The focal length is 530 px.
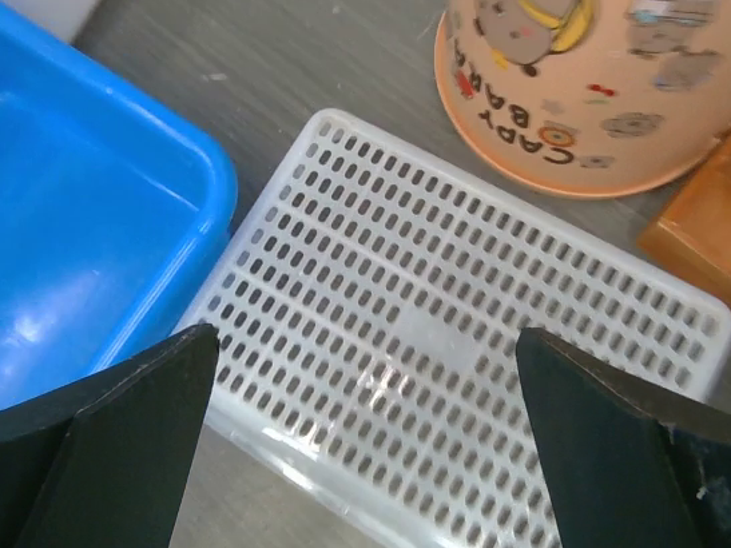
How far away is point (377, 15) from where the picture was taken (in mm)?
461

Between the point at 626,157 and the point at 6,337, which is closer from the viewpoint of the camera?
the point at 626,157

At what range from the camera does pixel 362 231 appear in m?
0.311

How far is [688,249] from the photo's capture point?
34.5cm

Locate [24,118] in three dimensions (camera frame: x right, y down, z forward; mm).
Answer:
(-296, -135, 455)

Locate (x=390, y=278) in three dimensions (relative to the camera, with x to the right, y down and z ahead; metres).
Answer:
(0.015, 0.003, 0.303)

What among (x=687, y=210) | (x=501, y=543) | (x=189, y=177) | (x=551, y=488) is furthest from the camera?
(x=687, y=210)

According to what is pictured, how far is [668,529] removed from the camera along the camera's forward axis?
0.244 feet

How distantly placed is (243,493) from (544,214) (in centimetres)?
28.6

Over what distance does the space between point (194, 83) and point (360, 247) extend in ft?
0.870

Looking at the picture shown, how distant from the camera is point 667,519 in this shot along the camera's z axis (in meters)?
0.075

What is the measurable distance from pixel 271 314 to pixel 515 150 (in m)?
0.204

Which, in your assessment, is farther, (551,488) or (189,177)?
(189,177)

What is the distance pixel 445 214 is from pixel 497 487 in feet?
0.497

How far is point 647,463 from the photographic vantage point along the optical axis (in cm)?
8.0

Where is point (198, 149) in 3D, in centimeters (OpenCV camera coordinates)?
(-9.3, -6.9, 29.2)

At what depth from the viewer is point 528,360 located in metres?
0.141

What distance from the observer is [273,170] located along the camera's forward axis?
437mm

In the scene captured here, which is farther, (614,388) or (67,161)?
(67,161)

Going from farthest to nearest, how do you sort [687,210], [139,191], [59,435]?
[139,191], [687,210], [59,435]

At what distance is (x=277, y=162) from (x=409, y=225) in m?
0.173

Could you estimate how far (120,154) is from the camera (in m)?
0.430

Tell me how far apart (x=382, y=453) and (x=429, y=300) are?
0.286 feet
